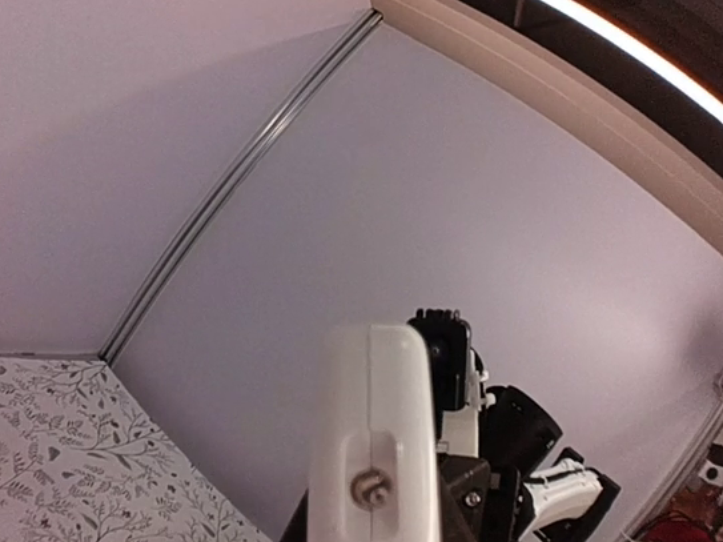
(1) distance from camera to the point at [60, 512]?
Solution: 43.0 cm
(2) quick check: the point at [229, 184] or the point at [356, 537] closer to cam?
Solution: The point at [356, 537]
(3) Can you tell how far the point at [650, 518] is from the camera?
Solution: 62.9 cm
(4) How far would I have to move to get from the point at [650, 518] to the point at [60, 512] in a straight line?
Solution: 93.4 cm
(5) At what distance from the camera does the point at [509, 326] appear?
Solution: 75.3 cm
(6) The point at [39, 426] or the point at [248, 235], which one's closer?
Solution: The point at [39, 426]
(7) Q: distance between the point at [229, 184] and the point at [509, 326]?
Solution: 59.7 cm
